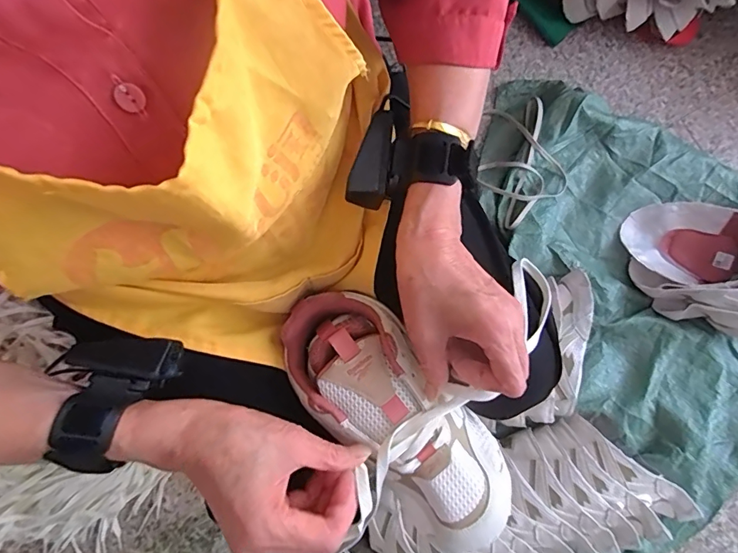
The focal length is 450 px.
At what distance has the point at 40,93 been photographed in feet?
0.661

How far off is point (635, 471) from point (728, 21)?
0.804m

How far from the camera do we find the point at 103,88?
20.7cm

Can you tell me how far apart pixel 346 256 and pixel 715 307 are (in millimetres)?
596

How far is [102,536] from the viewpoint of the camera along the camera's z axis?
28.92 inches

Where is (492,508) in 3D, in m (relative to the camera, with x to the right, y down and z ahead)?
(0.095, 0.175, 0.329)

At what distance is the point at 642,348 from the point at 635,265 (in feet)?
0.446

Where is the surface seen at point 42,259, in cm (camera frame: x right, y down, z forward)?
(-16.8, -0.9, 25.1)

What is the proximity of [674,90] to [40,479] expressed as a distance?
114.8 cm

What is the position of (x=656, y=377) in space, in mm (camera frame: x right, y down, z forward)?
(460, 161, 670)

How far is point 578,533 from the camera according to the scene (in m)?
0.583

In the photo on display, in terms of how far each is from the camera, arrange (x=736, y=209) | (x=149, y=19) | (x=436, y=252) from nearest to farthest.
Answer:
(x=149, y=19) < (x=436, y=252) < (x=736, y=209)

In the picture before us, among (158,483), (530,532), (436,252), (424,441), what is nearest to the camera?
(436,252)

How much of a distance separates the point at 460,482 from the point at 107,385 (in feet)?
0.845

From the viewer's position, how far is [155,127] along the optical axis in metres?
0.217

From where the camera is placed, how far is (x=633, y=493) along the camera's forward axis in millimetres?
571

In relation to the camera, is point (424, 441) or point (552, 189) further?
point (552, 189)

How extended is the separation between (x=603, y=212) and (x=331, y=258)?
57.1cm

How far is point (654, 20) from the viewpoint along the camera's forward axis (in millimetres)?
721

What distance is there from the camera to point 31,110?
0.203 m

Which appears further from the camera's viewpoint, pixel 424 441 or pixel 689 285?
pixel 689 285

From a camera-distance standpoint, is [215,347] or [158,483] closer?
[215,347]

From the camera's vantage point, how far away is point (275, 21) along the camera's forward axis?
8.38 inches
